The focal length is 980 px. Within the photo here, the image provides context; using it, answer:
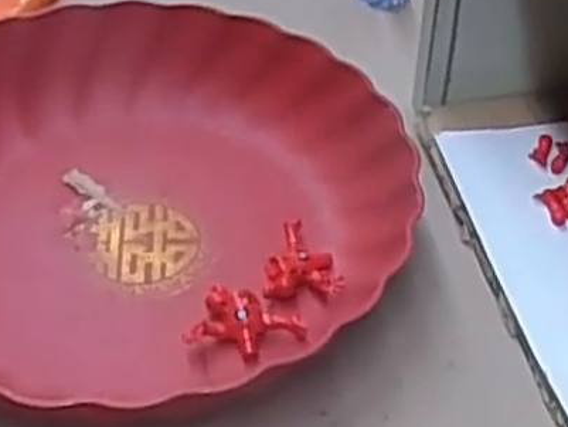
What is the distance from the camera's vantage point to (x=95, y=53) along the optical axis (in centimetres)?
54.6

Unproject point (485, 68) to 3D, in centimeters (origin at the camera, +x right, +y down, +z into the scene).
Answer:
(11.0, -7.9, 53.3)

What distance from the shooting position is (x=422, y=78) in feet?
1.759

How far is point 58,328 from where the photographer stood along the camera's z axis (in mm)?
440

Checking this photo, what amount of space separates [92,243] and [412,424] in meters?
0.175

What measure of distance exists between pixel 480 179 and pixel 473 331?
9.3 cm

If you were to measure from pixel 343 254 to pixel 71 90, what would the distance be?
0.568ft

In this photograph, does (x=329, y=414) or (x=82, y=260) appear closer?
(x=329, y=414)

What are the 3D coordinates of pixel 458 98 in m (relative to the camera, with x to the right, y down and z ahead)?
(0.095, -0.063, 0.537)

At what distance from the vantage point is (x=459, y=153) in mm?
510

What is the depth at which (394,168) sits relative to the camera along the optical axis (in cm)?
47.6

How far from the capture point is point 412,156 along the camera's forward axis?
0.465 meters

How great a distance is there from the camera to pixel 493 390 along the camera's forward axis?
419 millimetres

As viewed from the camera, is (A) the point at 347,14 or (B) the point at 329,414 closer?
(B) the point at 329,414

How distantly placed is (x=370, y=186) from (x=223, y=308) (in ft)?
0.324

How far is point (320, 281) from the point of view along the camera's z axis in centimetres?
45.2

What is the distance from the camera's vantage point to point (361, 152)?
1.625 feet

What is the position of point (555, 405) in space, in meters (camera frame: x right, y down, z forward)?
(0.114, 0.081, 0.402)

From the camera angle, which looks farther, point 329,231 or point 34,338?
point 329,231

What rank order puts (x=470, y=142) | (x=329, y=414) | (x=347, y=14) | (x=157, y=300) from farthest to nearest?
(x=347, y=14)
(x=470, y=142)
(x=157, y=300)
(x=329, y=414)

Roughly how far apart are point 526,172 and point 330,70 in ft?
0.374

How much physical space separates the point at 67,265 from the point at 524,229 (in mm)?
216

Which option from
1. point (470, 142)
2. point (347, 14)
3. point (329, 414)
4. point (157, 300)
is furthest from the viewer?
point (347, 14)
